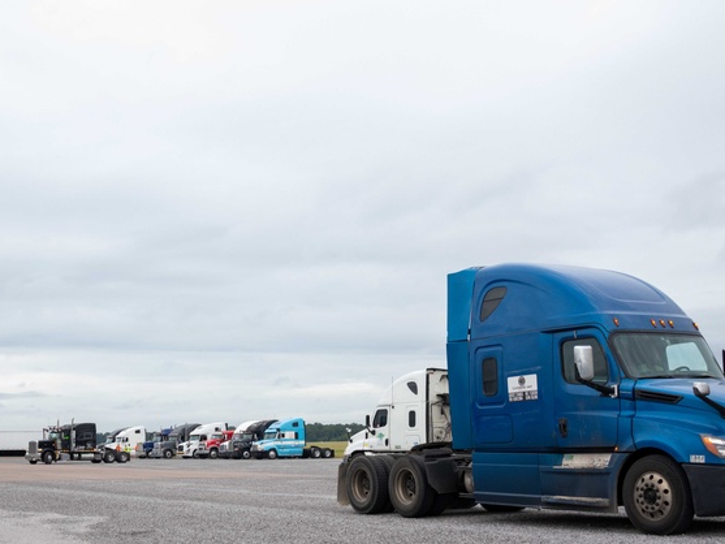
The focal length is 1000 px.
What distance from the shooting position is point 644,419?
13860 millimetres

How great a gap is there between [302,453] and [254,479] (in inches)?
1419

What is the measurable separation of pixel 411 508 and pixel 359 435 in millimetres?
3082

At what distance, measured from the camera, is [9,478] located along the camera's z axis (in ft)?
117

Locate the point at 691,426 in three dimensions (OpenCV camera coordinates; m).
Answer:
(4.29, 2.03, 13.39)

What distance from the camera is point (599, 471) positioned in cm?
1425

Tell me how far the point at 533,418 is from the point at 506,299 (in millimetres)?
1923

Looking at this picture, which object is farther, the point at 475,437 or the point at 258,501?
the point at 258,501

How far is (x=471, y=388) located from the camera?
16.3m

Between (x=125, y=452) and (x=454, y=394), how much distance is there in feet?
169

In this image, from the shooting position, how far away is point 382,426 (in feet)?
63.5

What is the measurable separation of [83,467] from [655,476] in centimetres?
4222

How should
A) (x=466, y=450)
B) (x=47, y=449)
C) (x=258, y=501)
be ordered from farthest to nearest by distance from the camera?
(x=47, y=449)
(x=258, y=501)
(x=466, y=450)

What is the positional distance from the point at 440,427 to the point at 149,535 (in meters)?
6.30

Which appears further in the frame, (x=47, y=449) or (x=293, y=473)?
(x=47, y=449)

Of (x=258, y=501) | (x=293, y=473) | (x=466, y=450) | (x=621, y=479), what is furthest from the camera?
(x=293, y=473)

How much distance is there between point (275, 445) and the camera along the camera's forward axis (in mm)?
67776

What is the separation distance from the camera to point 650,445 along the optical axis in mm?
13685

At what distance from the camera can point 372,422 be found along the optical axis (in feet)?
64.3

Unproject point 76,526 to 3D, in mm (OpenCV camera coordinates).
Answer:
(-4662, 4158, 15857)

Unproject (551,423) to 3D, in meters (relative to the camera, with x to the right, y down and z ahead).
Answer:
(2.78, 2.26, 15.00)

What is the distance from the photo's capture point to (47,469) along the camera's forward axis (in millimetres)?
49003
